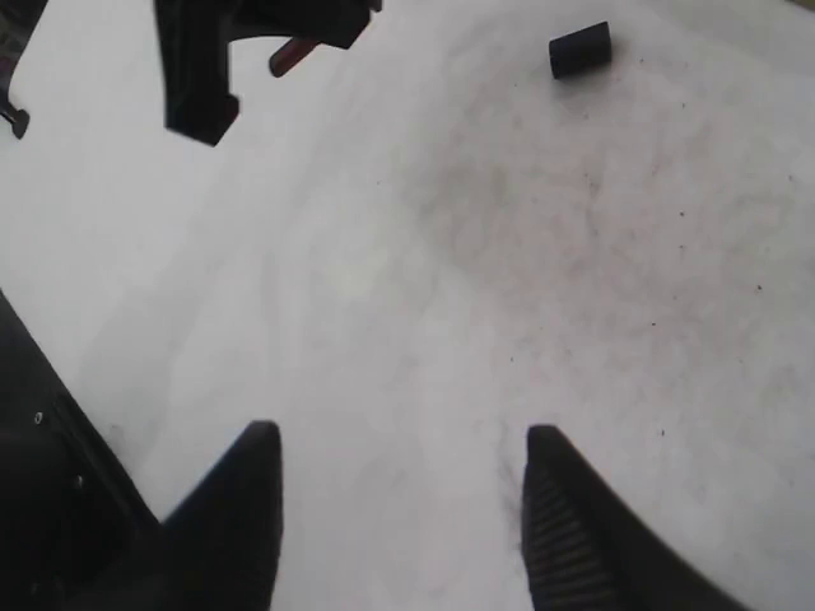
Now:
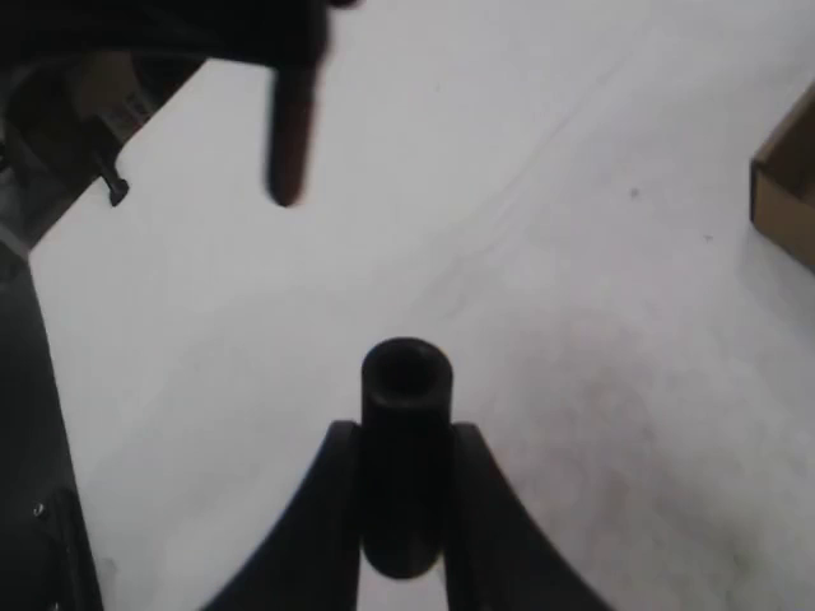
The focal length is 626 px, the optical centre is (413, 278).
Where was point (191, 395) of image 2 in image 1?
[140, 285]
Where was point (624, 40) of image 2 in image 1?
out of view
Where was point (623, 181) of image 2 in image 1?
out of view
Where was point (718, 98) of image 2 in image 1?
out of view
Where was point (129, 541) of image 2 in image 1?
[127, 414]
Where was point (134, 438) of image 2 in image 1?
[102, 335]
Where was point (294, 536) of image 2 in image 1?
on the gripper
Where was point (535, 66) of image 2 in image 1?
out of view
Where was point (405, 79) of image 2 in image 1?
out of view
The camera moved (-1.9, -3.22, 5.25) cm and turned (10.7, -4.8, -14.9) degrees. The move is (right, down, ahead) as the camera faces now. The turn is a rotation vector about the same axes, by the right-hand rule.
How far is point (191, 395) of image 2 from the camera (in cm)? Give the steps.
In image 1: (140, 285)
Lens distortion: small
Without the rotation = (140, 285) rotated by (-10.7, 4.8, 14.9) degrees = (190, 337)
Parallax in y = 337 - 395 = -58 px
Pixels from centre = 337 - 278 = 59 px
Depth = (focal length * move down - pixels from centre * move ahead) / parallax = (626 * (-3.22) - 59 * 5.25) / (-58) = (-2015.72 - 309.75) / (-58) = -2325.47 / (-58) = 40.1 cm
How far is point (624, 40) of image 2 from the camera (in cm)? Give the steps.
In image 1: out of view, so can't triangulate
Estimated depth ~ 39.6 cm
